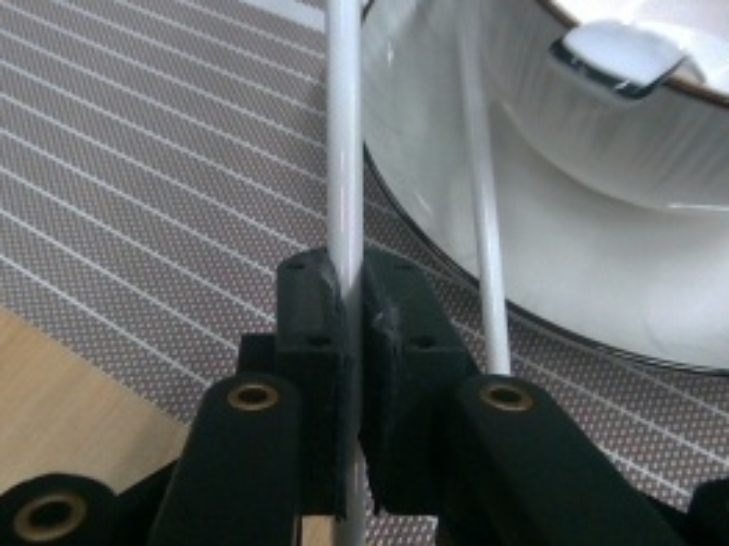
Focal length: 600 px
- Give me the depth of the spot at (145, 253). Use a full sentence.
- The estimated depth of the spot at (145, 253) from the camera is 17.8 cm.
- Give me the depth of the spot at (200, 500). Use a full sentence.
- The estimated depth of the spot at (200, 500) from the camera is 5.5 cm.
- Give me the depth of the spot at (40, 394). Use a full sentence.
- The estimated depth of the spot at (40, 394) from the camera is 15.4 cm.
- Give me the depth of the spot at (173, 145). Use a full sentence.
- The estimated depth of the spot at (173, 145) from the camera is 20.0 cm.
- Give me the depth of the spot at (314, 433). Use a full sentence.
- The estimated depth of the spot at (314, 433) from the camera is 8.0 cm.
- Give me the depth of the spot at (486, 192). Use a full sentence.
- The estimated depth of the spot at (486, 192) from the camera is 17.9 cm.
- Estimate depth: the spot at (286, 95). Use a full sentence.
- Relative to the camera, the spot at (286, 95) sits at a depth of 21.6 cm.
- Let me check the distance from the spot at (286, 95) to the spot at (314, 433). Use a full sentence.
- As the crow flies, the spot at (286, 95) to the spot at (314, 433) is 16.1 cm.
